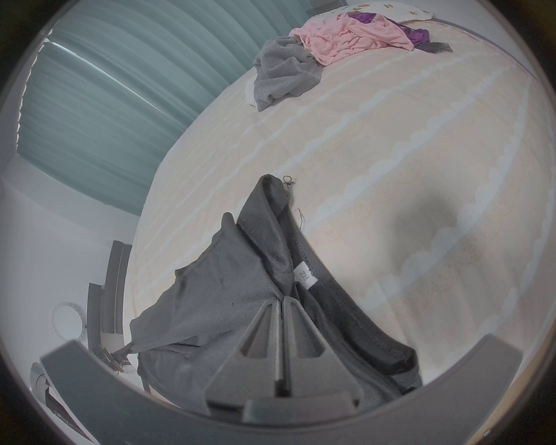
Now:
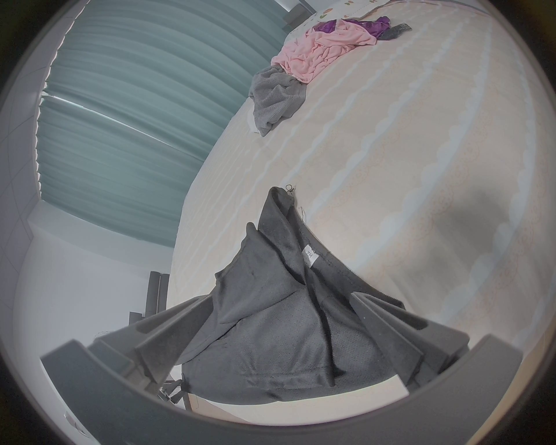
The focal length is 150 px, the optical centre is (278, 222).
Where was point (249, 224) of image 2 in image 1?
[227, 215]
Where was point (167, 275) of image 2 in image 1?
[129, 247]
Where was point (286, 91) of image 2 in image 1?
[301, 66]
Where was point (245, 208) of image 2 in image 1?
[223, 193]
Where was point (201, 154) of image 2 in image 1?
[185, 121]
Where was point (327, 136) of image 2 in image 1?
[346, 128]
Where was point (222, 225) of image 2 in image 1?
[192, 207]
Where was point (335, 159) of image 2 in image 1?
[354, 160]
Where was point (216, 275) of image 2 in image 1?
[177, 272]
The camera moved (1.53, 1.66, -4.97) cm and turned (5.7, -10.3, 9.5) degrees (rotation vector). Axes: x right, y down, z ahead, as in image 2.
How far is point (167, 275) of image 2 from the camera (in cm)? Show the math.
Same point in image 1: (129, 247)
Lens distortion: too large to triangulate
Depth ≈ 185.9 cm
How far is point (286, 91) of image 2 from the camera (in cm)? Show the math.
Same point in image 1: (301, 66)
Lens distortion: too large to triangulate
Depth ≈ 26.5 cm
